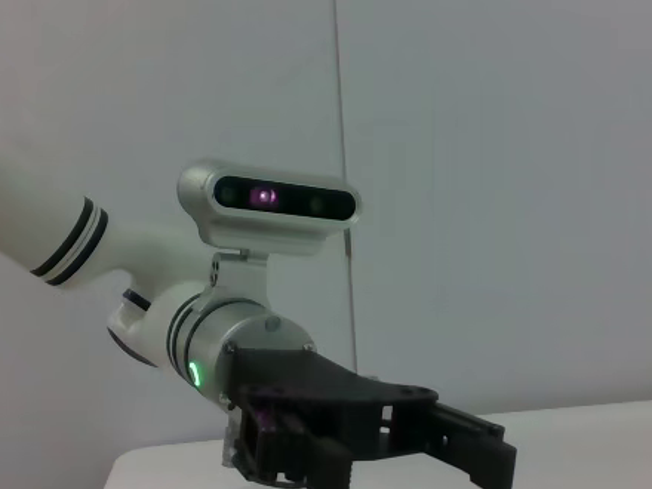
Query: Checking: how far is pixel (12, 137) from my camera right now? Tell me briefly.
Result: About 75.5cm from the camera.
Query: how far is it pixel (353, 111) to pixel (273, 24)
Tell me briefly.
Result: About 10.1cm apart.
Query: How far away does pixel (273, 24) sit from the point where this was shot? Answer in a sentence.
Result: It's 77.3cm away.
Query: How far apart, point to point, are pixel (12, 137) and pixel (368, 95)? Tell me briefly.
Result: 30.2cm
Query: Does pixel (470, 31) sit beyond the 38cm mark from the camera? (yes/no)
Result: yes
